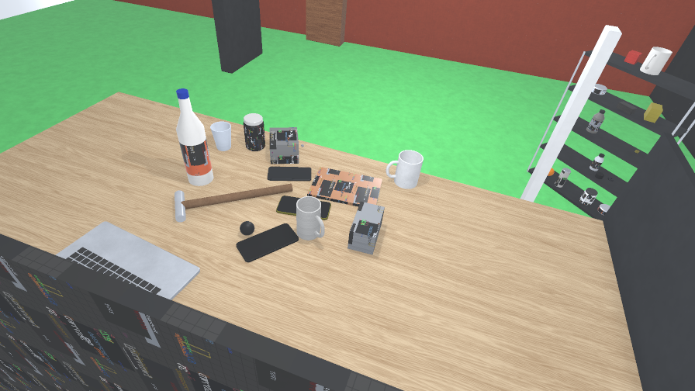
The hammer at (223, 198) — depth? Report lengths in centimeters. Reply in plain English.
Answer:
Roughly 113.8 centimeters from the viewpoint.
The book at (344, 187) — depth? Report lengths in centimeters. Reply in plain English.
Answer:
Roughly 123.9 centimeters from the viewpoint.
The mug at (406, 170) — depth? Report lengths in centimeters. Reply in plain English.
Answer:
Roughly 122.7 centimeters from the viewpoint.
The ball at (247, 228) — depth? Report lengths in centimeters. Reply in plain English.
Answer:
Roughly 103.8 centimeters from the viewpoint.
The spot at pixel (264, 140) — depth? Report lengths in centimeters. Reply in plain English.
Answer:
Roughly 136.1 centimeters from the viewpoint.
